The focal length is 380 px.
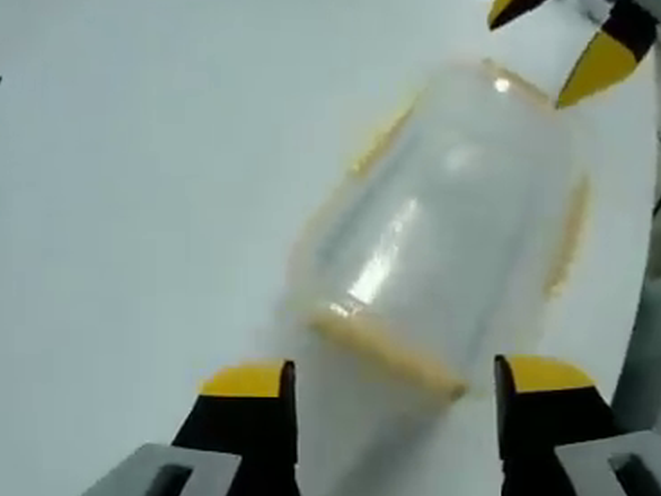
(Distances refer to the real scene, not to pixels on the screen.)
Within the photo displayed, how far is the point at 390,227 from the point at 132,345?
17.3 cm

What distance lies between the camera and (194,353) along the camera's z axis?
0.20 m

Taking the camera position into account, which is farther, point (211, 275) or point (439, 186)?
point (439, 186)

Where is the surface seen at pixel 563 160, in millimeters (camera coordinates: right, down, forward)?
(189, -67, 265)

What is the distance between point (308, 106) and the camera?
0.26 meters

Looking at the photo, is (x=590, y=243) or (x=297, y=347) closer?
(x=297, y=347)

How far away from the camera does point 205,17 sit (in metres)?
0.29

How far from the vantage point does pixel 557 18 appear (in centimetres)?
34.7

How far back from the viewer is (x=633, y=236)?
0.24 m

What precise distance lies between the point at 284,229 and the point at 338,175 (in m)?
0.05

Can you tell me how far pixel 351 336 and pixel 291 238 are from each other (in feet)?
0.22

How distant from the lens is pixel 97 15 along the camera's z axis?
11.05 inches

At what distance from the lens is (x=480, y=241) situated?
9.20 inches

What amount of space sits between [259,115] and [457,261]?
0.17 meters

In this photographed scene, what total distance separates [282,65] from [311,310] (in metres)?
0.18

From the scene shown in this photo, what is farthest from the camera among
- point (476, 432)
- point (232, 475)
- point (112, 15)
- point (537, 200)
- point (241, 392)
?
point (112, 15)

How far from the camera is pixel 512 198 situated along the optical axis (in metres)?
0.25

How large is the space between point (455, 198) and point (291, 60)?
6.54 inches

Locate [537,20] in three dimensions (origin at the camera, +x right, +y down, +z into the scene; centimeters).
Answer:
(23.7, -26.1, 33.8)

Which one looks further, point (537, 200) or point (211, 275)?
point (537, 200)

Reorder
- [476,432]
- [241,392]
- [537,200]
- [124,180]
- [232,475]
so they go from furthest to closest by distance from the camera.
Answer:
[537,200] → [124,180] → [476,432] → [241,392] → [232,475]

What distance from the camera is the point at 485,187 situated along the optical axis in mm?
248

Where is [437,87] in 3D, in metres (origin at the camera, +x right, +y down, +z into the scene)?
(0.084, -0.128, 0.278)
